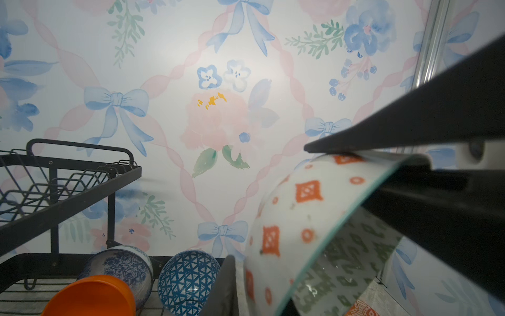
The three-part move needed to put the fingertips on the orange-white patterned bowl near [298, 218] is 2cm right, 4cm up and 1cm back.
